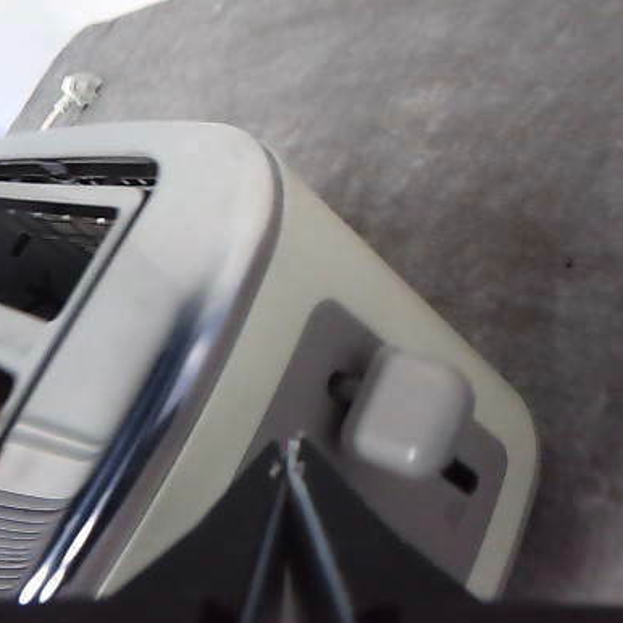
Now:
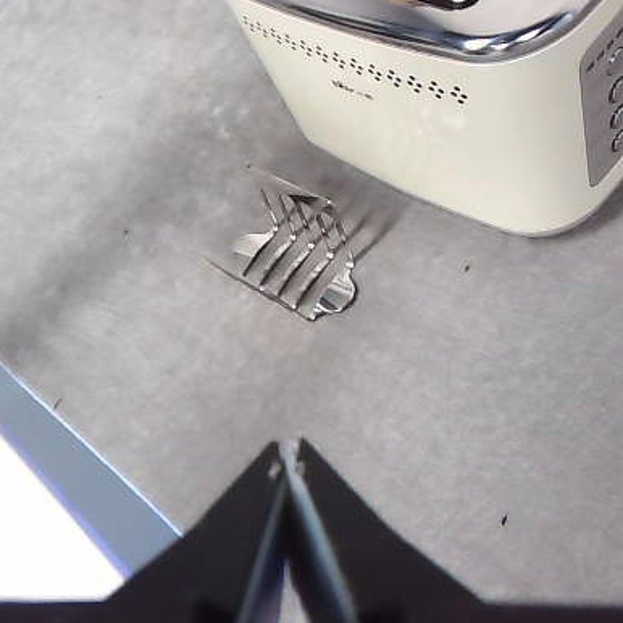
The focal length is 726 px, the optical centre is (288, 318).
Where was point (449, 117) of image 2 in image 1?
out of view
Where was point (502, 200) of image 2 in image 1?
out of view
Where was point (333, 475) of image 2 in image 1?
on the gripper
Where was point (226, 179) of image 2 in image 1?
hidden
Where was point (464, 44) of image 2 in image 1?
out of view
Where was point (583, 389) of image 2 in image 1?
out of view
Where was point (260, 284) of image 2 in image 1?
out of view
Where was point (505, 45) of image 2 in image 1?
out of view
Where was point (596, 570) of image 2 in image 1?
out of view
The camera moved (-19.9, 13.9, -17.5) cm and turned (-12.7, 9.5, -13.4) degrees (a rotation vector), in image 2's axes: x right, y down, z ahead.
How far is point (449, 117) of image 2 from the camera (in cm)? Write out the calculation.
In image 1: out of view, so can't triangulate
Depth ≈ 38.3 cm
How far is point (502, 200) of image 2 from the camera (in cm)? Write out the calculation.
In image 1: out of view, so can't triangulate
Depth ≈ 43.2 cm
